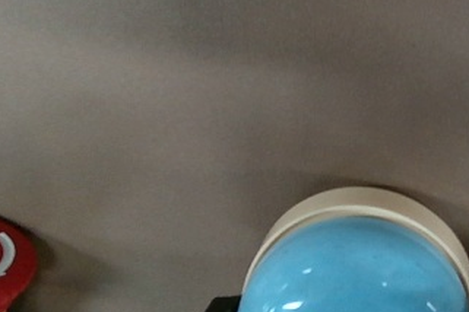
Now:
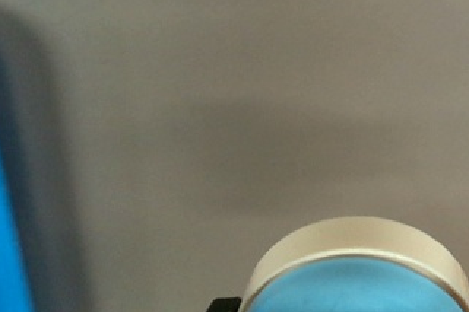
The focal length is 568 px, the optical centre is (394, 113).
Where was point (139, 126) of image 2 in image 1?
out of view
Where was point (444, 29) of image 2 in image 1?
out of view
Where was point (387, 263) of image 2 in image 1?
moved
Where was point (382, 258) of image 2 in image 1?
moved
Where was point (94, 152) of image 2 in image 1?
out of view
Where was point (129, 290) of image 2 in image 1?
out of view
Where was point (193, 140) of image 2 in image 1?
out of view
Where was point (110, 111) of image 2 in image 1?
out of view
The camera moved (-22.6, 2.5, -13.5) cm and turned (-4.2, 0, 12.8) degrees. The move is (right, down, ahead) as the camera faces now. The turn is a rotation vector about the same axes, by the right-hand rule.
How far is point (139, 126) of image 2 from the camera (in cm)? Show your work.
In image 1: out of view, so can't triangulate
Depth ≈ 30.5 cm
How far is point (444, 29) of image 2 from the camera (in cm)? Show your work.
In image 1: out of view, so can't triangulate
Depth ≈ 28.6 cm
